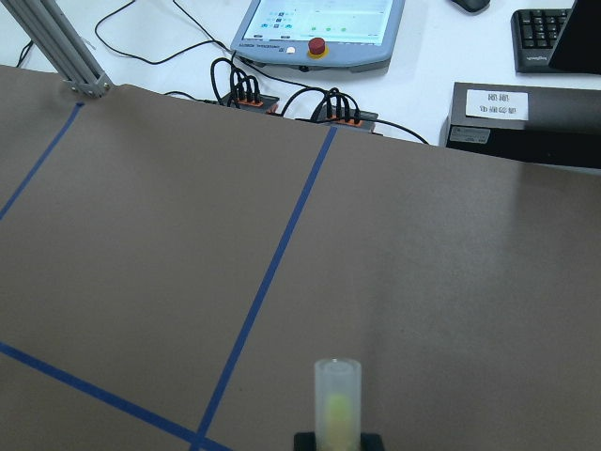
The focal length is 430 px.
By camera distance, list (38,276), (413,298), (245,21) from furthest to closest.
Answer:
(245,21), (38,276), (413,298)

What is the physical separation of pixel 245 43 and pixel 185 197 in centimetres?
38.7

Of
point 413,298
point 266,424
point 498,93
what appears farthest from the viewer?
point 498,93

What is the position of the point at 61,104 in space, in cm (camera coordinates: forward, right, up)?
(68.7, -38.0, 18.9)

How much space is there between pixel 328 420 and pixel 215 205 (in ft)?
1.401

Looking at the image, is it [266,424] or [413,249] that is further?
[413,249]

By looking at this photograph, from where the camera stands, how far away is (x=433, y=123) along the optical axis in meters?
0.682

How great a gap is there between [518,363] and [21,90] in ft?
2.703

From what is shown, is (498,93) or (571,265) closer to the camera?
(571,265)

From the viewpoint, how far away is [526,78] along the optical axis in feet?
2.285

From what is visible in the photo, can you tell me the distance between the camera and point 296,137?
0.581 m

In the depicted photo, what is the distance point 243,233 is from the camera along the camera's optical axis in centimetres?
52.4

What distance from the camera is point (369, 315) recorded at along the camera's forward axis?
45.3cm

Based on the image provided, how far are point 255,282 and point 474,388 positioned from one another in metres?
0.246

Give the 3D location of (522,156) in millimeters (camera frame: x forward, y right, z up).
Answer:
(608, 311, 95)

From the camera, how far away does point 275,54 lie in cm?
77.2

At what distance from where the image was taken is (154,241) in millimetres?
538

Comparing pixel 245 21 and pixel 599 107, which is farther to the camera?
pixel 245 21

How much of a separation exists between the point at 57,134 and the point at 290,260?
0.430 m

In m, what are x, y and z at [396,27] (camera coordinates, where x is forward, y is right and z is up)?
(0.756, 0.168, 0.342)

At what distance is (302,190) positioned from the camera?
540 mm

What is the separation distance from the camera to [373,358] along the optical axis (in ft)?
1.416

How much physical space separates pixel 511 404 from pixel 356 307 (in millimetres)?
166
